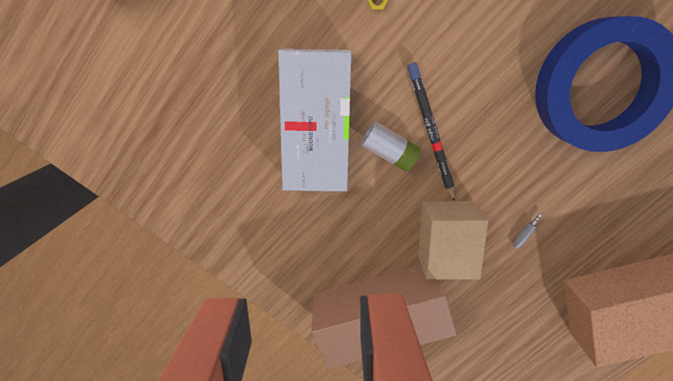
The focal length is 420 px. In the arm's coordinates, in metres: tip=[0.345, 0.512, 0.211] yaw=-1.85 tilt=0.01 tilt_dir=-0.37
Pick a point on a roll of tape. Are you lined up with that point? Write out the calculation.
Roll of tape: pixel (645, 101)
Where the gripper would land: (326, 113)
Error right in the image ~ 0.283 m
Error up in the image ~ -0.002 m
Image right, in the arm's axes = (cos(yaw), sin(yaw)) = (cos(-1.85), sin(-1.85)) = (-0.276, -0.961)
Image up, in the arm's axes = (-sin(yaw), cos(yaw)) = (0.961, -0.276)
Move = error right * image right + error up * image up = 0.283 * (-0.276, -0.961) + (-0.002) * (0.961, -0.276) = (-0.080, -0.271) m
Target = tip + move = (0.345, 0.512) + (-0.080, -0.271) = (0.265, 0.241) m
Distance to move = sqrt((-0.080)**2 + (-0.271)**2) = 0.283 m
Lined up (within 0.02 m)? 0.283 >= 0.02, so no
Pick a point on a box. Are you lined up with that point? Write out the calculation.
Box: pixel (314, 118)
Where the gripper would land: (326, 113)
Error right in the image ~ -0.010 m
Error up in the image ~ -0.004 m
Image right, in the arm's axes = (cos(yaw), sin(yaw)) = (cos(-1.85), sin(-1.85)) = (-0.276, -0.961)
Image up, in the arm's axes = (-sin(yaw), cos(yaw)) = (0.961, -0.276)
Move = error right * image right + error up * image up = -0.010 * (-0.276, -0.961) + (-0.004) * (0.961, -0.276) = (-0.001, 0.011) m
Target = tip + move = (0.345, 0.512) + (-0.001, 0.011) = (0.344, 0.523) m
Distance to move = sqrt((-0.001)**2 + 0.011**2) = 0.011 m
Lined up (within 0.02 m)? 0.011 < 0.02, so yes
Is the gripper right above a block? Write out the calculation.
Block: pixel (344, 313)
Where the gripper would land: (326, 113)
Error right in the image ~ 0.010 m
Error up in the image ~ -0.195 m
Image right, in the arm's axes = (cos(yaw), sin(yaw)) = (cos(-1.85), sin(-1.85)) = (-0.276, -0.961)
Image up, in the arm's axes = (-sin(yaw), cos(yaw)) = (0.961, -0.276)
Move = error right * image right + error up * image up = 0.010 * (-0.276, -0.961) + (-0.195) * (0.961, -0.276) = (-0.190, 0.044) m
Target = tip + move = (0.345, 0.512) + (-0.190, 0.044) = (0.155, 0.556) m
Distance to move = sqrt((-0.190)**2 + 0.044**2) = 0.195 m
Lined up (within 0.02 m)? 0.195 >= 0.02, so no
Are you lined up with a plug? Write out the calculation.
Plug: pixel (526, 232)
Where the gripper would land: (326, 113)
Error right in the image ~ 0.198 m
Error up in the image ~ -0.133 m
Image right, in the arm's axes = (cos(yaw), sin(yaw)) = (cos(-1.85), sin(-1.85)) = (-0.276, -0.961)
Image up, in the arm's axes = (-sin(yaw), cos(yaw)) = (0.961, -0.276)
Move = error right * image right + error up * image up = 0.198 * (-0.276, -0.961) + (-0.133) * (0.961, -0.276) = (-0.182, -0.154) m
Target = tip + move = (0.345, 0.512) + (-0.182, -0.154) = (0.163, 0.358) m
Distance to move = sqrt((-0.182)**2 + (-0.154)**2) = 0.238 m
Lined up (within 0.02 m)? 0.238 >= 0.02, so no
